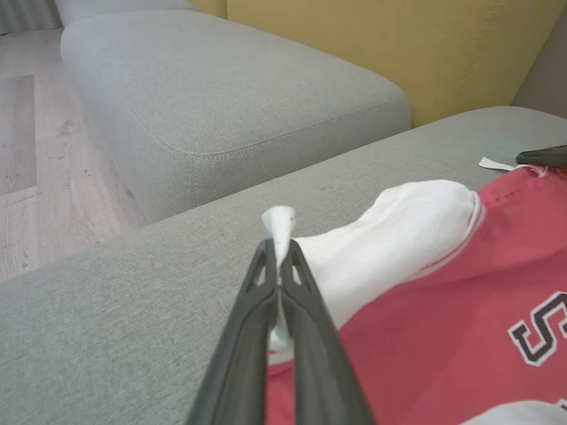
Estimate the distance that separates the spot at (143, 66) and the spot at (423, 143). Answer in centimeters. Best guess: 54.0cm.
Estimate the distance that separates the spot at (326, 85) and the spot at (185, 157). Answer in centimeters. Best guess: 30.9cm.
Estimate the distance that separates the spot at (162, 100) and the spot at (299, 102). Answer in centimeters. Best guess: 22.8cm.
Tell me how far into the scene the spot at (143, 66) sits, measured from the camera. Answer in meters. The depth is 0.575m.
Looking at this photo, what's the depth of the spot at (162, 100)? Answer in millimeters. The spot at (162, 100) sits about 477mm away.
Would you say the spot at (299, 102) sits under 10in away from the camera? no
